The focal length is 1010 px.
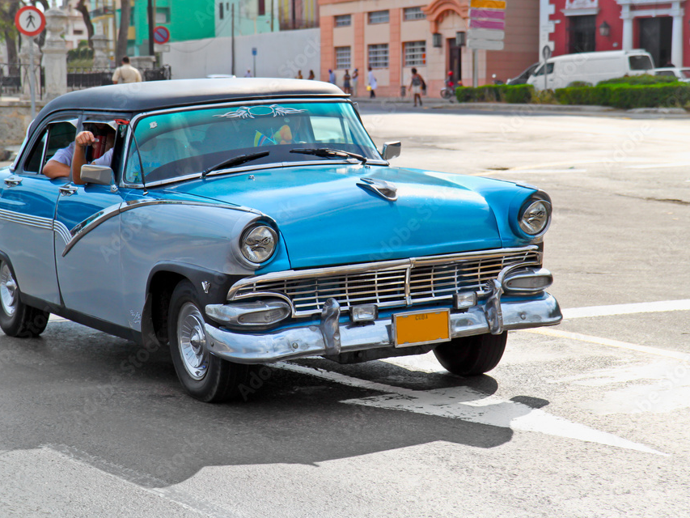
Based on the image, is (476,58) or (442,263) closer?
(442,263)

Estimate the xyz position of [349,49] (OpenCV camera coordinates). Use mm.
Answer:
(289, -12486, 60346)

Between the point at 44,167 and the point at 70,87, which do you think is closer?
the point at 44,167

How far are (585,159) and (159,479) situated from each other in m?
16.0

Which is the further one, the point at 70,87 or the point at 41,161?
the point at 70,87

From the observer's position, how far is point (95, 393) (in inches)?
220

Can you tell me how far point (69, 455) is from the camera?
4540 millimetres

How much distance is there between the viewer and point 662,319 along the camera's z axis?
24.6 ft

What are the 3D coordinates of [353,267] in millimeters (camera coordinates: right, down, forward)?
(40, 42, 4987)

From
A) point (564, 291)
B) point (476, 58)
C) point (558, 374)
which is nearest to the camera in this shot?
point (558, 374)

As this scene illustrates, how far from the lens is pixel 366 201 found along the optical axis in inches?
204

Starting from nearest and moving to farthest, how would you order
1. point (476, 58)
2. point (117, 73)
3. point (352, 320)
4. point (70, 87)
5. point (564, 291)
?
point (352, 320) < point (564, 291) < point (117, 73) < point (70, 87) < point (476, 58)

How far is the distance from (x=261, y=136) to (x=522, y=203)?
161cm

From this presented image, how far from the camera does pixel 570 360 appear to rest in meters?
6.27

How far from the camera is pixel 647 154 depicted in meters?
19.5

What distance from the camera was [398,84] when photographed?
56261mm

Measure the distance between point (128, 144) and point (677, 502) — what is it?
357 cm

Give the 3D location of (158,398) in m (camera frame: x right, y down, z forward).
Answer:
(-1.01, 0.76, 5.46)

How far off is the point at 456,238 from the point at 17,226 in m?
3.14

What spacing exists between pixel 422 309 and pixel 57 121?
3119 millimetres

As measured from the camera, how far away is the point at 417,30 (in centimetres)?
5486

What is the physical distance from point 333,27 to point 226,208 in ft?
190

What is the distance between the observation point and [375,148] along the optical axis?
655cm
